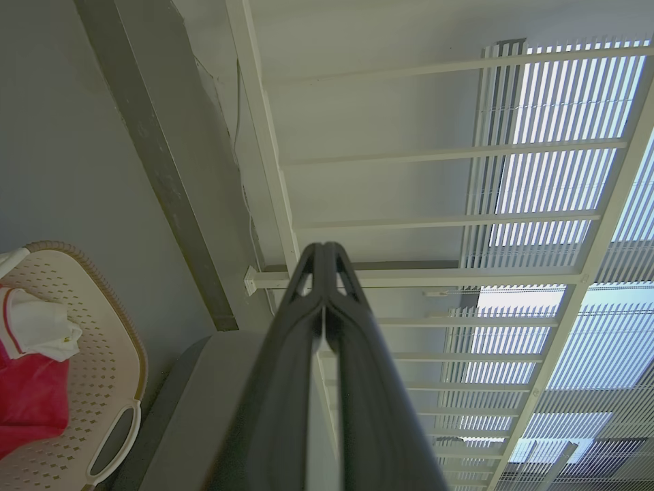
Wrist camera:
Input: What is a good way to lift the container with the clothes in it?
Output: Grip it firmly by its handles and keep it level so that nothing falls out.
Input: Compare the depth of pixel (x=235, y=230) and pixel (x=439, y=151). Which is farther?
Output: pixel (x=235, y=230)
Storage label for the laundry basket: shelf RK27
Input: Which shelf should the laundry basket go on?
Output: Shelf RK27
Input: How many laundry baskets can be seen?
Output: Just one
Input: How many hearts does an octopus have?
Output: An octopus has three hearts.
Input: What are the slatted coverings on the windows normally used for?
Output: They are used to control how much light comes in and to give privacy.
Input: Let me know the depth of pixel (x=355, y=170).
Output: about 1.034 meters
